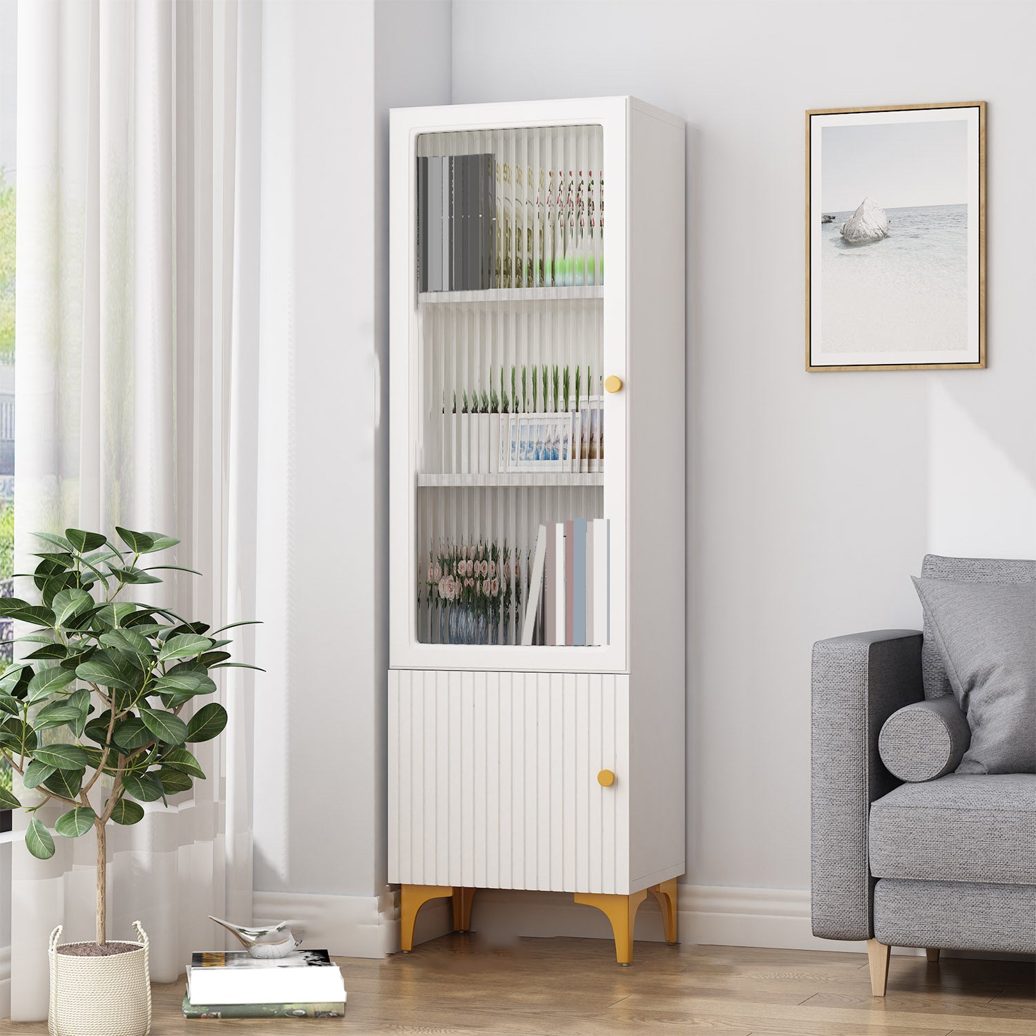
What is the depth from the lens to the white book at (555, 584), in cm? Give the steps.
Edge pixels: (555, 522), (555, 645)
True size parallel to the image plane ≈ 27.3 cm
Size in the image = 645 - 522 = 123 px
Focal length ≈ 2590 px
Depth = focal length · true size / size in the image = 2590 · 27.3 / 123 = 574.9 cm
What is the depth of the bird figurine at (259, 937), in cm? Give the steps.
Edge pixels: (211, 920), (290, 925)
True size parallel to the image plane ≈ 15.7 cm
Size in the image = √((290 - 211)² + (925 - 920)²) = 79 px
Depth = focal length · true size / size in the image = 2590 · 15.7 / 79 = 514.7 cm
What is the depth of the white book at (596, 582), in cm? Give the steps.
Edge pixels: (598, 518), (597, 645)
True size parallel to the image plane ≈ 27.9 cm
Size in the image = √((598 - 597)² + (645 - 518)²) = 127 px
Depth = focal length · true size / size in the image = 2590 · 27.9 / 127 = 569.0 cm
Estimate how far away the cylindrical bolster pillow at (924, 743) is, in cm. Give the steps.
Edge pixels: (878, 736), (970, 736)
True size parallel to the image plane ≈ 17.7 cm
Size in the image = 970 - 878 = 92 px
Depth = focal length · true size / size in the image = 2590 · 17.7 / 92 = 498.3 cm
